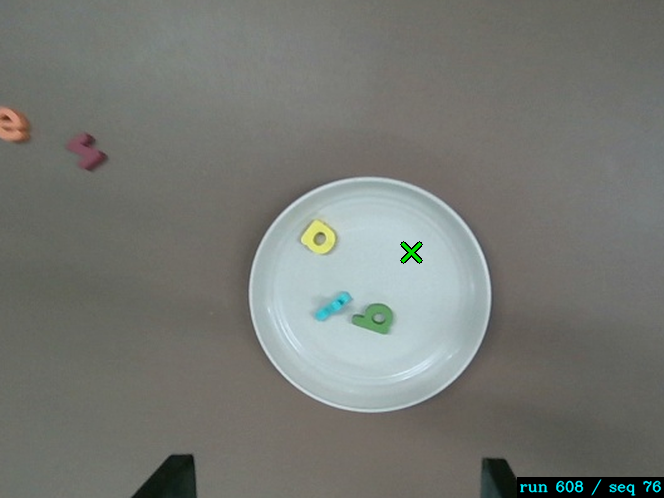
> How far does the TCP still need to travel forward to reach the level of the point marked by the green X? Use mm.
253 mm
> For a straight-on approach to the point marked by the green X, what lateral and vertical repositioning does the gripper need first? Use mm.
right: 44 mm, up: 64 mm
